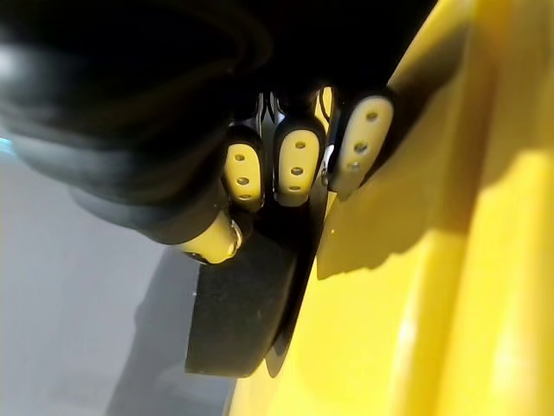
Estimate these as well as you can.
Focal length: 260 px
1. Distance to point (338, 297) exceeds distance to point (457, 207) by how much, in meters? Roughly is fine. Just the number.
0.04
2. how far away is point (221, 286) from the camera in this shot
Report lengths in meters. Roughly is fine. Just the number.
0.14
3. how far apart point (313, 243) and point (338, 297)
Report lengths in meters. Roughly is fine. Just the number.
0.05
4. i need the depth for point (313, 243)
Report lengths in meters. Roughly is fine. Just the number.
0.15
